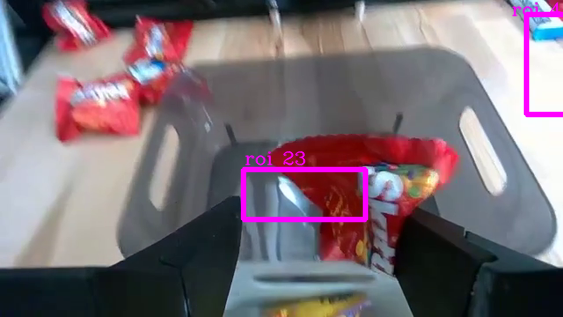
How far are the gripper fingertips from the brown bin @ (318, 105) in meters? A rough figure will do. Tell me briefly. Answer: Distance from the fingertips to the brown bin @ (318, 105): 0.13 m.
